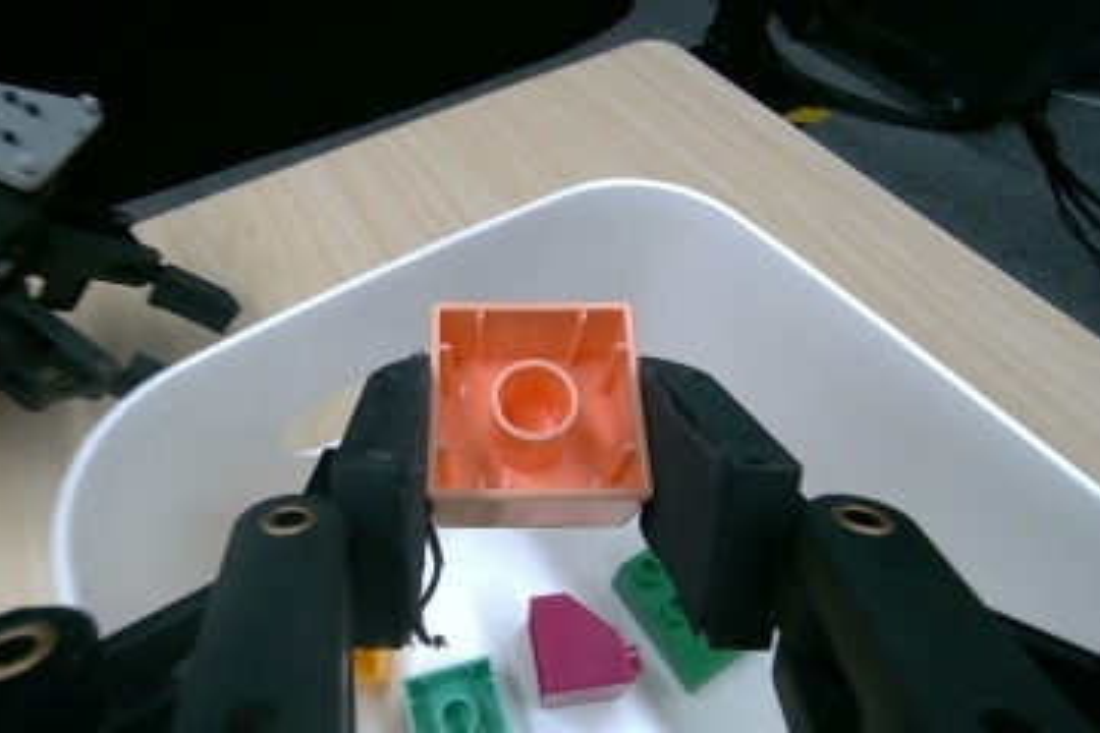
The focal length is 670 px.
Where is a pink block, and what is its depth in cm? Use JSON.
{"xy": [588, 661], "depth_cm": 21.4}
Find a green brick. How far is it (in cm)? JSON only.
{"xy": [640, 581], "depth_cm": 24.1}
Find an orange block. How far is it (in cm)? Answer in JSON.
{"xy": [536, 441], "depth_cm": 9.3}
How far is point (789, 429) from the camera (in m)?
0.195
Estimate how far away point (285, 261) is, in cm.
38.1
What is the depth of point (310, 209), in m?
0.407
